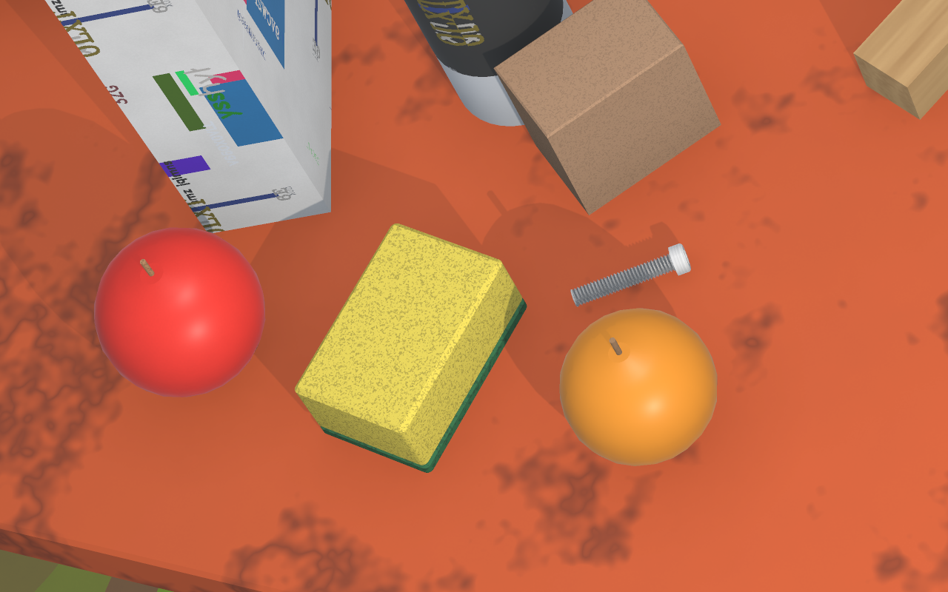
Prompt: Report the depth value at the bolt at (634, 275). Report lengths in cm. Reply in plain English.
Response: 169 centimetres from the camera.

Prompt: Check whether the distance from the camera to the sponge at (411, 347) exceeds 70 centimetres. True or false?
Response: true

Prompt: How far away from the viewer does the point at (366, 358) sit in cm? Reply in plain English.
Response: 167 centimetres, roughly.

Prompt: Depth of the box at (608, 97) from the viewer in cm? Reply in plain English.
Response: That's 167 centimetres.

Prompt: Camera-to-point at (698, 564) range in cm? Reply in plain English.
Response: Looks like 162 centimetres.

